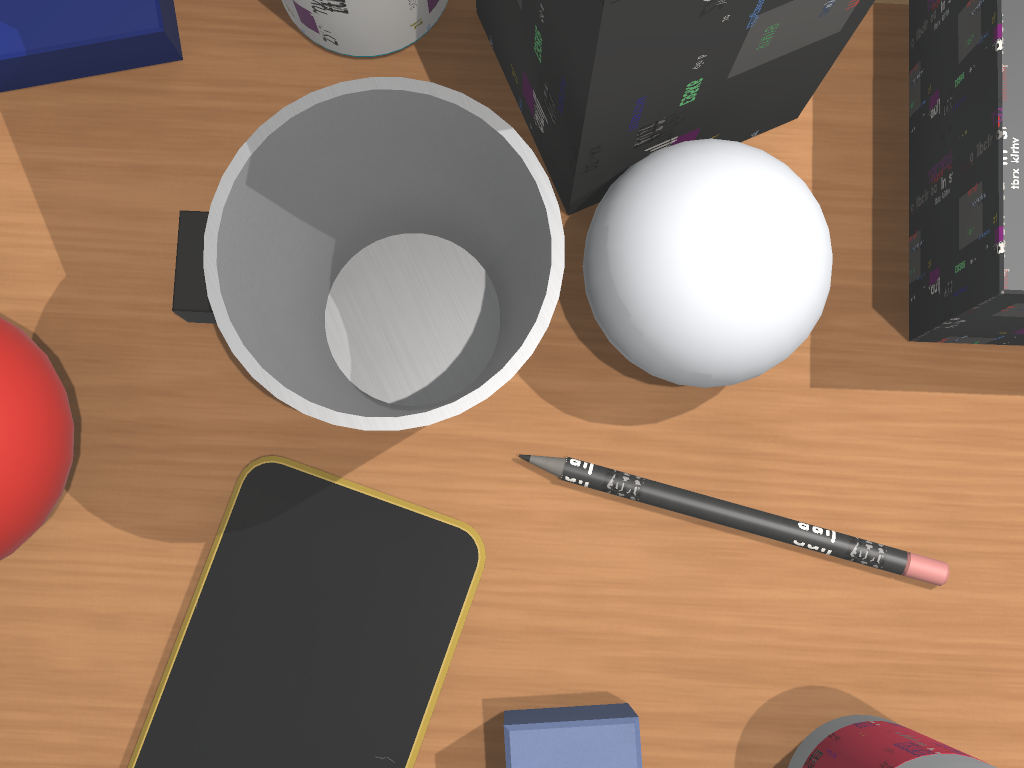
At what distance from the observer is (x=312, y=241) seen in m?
0.361

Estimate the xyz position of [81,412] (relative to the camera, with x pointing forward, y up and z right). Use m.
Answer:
(0.389, -0.008, -0.126)

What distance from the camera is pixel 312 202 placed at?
1.134ft

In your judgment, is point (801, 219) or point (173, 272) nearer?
point (801, 219)

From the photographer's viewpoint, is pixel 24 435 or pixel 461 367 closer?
pixel 24 435

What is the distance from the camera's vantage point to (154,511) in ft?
1.265

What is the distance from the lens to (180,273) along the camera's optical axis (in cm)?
37.4

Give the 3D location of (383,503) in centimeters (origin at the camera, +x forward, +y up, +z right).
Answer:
(37.8, -3.4, -3.6)

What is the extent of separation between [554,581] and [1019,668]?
5.31 inches

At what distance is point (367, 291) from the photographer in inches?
15.35

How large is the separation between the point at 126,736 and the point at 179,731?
0.062ft

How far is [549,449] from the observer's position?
388 millimetres

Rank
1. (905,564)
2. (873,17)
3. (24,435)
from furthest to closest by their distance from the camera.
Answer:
(873,17)
(905,564)
(24,435)

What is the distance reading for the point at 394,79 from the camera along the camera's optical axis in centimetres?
30.6

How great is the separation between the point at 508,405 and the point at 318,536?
0.218 feet

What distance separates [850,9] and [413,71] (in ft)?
0.463

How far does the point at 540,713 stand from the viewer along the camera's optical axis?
365mm

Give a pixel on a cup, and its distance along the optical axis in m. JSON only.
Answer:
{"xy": [384, 253], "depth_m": 0.391}
